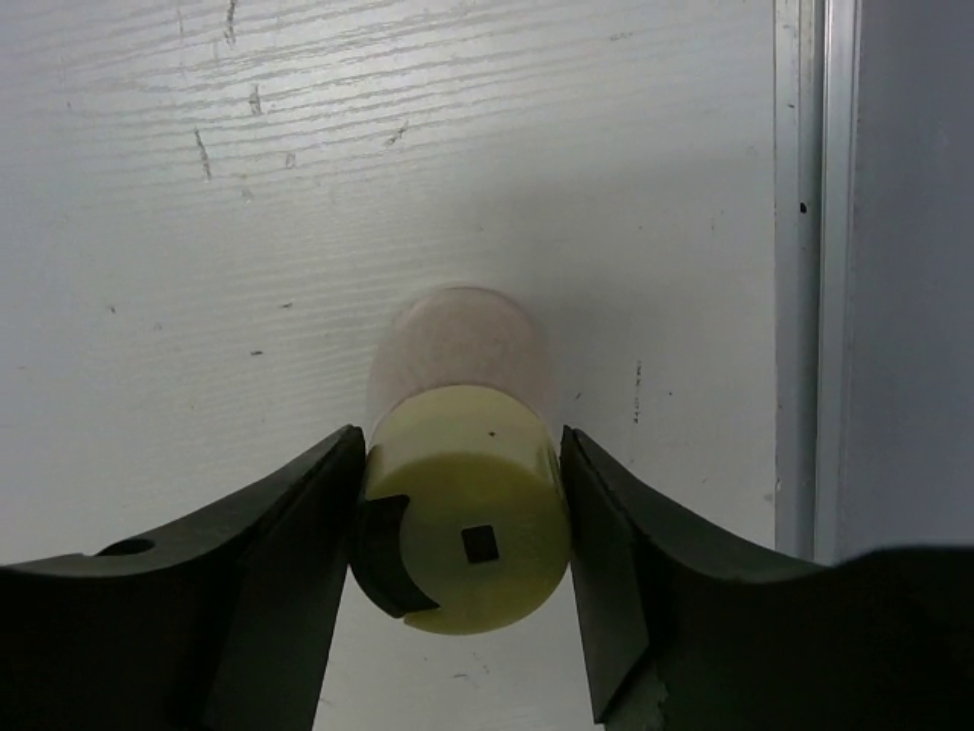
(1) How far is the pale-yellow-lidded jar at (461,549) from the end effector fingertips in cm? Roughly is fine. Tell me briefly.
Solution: The fingertips are 3 cm from the pale-yellow-lidded jar at (461,549).
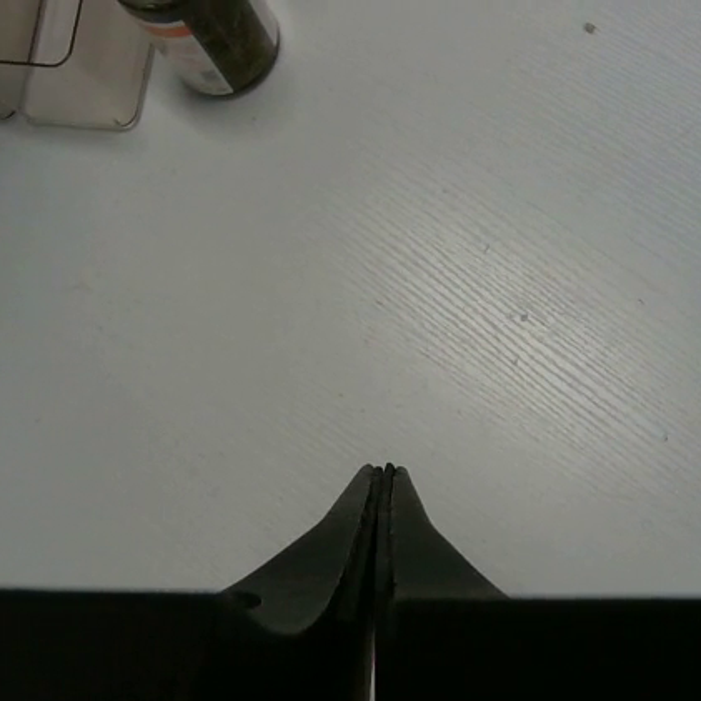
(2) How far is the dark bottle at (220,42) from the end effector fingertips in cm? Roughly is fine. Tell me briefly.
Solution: The fingertips are 28 cm from the dark bottle at (220,42).
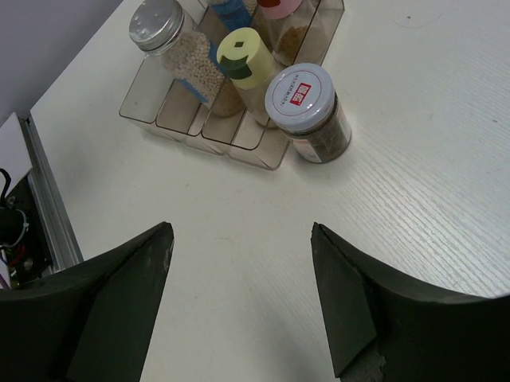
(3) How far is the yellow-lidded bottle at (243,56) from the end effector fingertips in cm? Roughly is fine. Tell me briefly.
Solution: The fingertips are 20 cm from the yellow-lidded bottle at (243,56).
